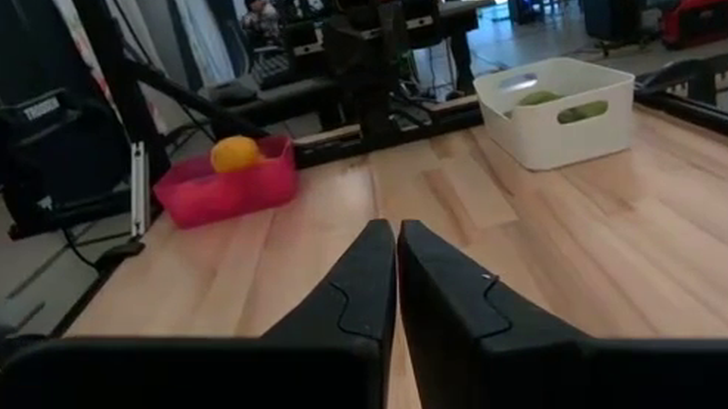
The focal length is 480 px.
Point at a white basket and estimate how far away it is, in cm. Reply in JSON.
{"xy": [544, 142], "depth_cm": 53.3}
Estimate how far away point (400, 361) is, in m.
0.332
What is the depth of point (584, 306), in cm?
33.6
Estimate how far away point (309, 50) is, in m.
0.586
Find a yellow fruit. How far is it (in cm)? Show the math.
Location: (235, 155)
Opposite edges: (212, 159), (258, 148)
Span in the image = √((258 - 212)² + (159 - 148)²) = 47 px
Physical span ≈ 6.3 cm
Depth = focal length · physical span / span in the image = 480 · 6.3 / 47 = 64.3 cm
